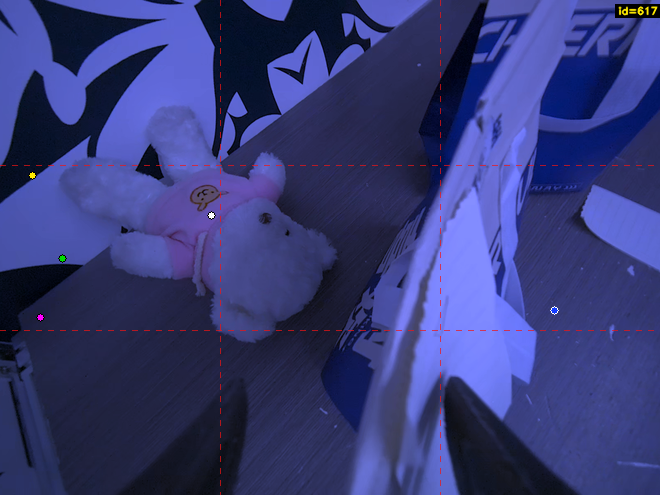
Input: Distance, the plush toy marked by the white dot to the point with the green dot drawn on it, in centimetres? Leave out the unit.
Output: 25.7
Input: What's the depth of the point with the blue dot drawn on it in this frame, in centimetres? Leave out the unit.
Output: 29.4
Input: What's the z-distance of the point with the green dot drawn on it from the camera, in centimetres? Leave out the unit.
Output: 38.5
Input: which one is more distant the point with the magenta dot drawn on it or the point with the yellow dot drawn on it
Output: point with the magenta dot drawn on it
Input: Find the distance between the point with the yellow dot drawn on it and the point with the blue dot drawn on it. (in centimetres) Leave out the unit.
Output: 59.1
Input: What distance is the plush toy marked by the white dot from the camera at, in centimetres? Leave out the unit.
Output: 29.1
